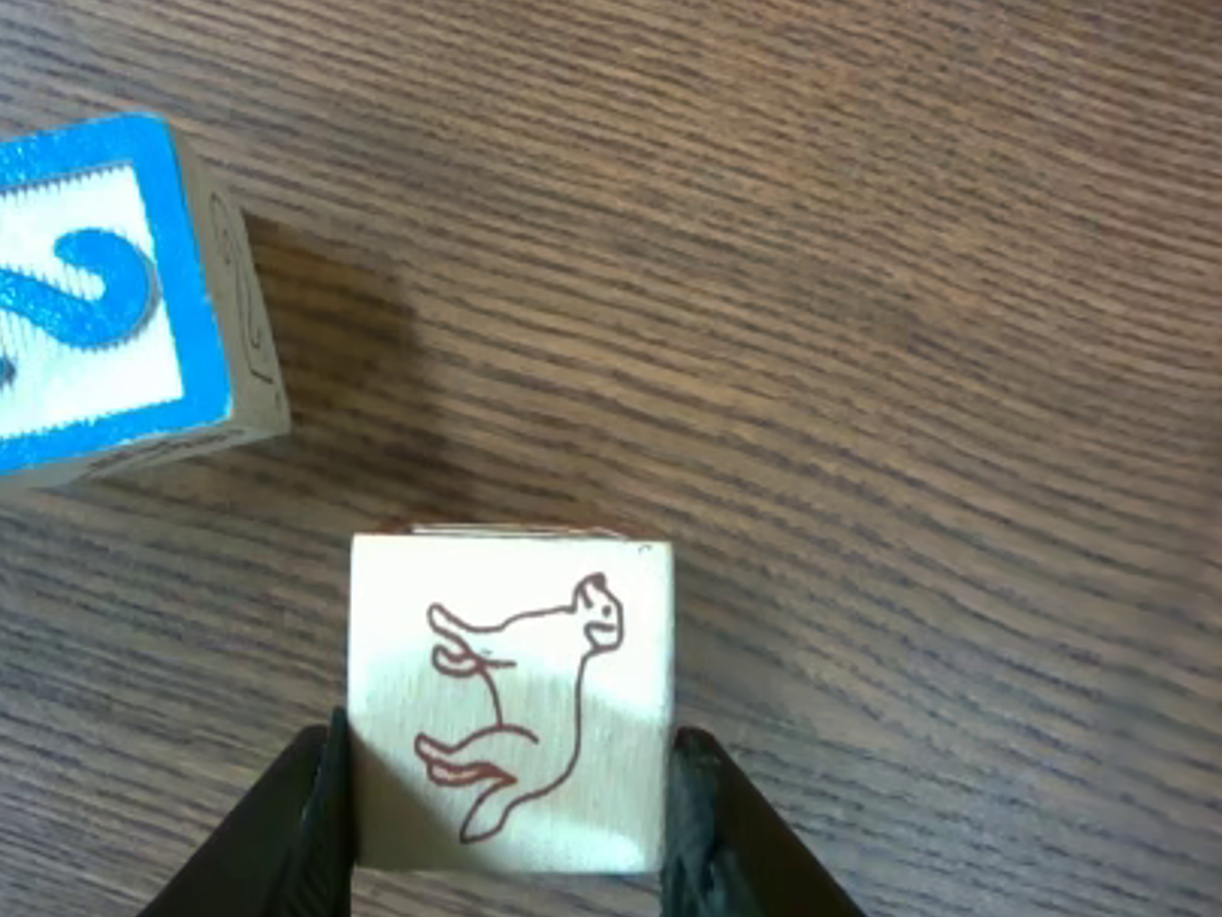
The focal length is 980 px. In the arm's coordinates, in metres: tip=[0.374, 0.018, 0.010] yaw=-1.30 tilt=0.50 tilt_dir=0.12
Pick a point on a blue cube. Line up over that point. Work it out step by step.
Blue cube: at (49, 301)
Where the gripper would land: (508, 779)
Error right in the image ≈ -0.042 m
Error up in the image ≈ 0.045 m
Image right, in the arm's axes = (cos(yaw), sin(yaw)) = (cos(-1.30), sin(-1.30)) = (0.267, -0.964)
Image up, in the arm's axes = (-sin(yaw), cos(yaw)) = (0.964, 0.267)
Move = error right × image right + error up × image up = -0.042 × (0.267, -0.964) + 0.045 × (0.964, 0.267) = (0.032, 0.053) m
Goal = tip + move = (0.374, 0.018) + (0.032, 0.053) = (0.406, 0.071) m
Distance to move = √(0.032² + 0.053²) = 0.062 m
Lined up before moving (within 0.02 m)? 0.062 ≥ 0.02, so no
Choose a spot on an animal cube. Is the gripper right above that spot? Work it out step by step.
Animal cube: at (506, 646)
Where the gripper would land: (508, 779)
Error right in the image ≈ 0.000 m
Error up in the image ≈ 0.014 m
Image right, in the arm's axes = (cos(yaw), sin(yaw)) = (cos(-1.30), sin(-1.30)) = (0.267, -0.964)
Image up, in the arm's axes = (-sin(yaw), cos(yaw)) = (0.964, 0.267)
Move = error right × image right + error up × image up = 0.000 × (0.267, -0.964) + 0.014 × (0.964, 0.267) = (0.013, 0.004) m
Goal = tip + move = (0.374, 0.018) + (0.013, 0.004) = (0.387, 0.022) m
Distance to move = √(0.013² + 0.004²) = 0.014 m
Lined up (within 0.02 m)? 0.014 < 0.02, so yes
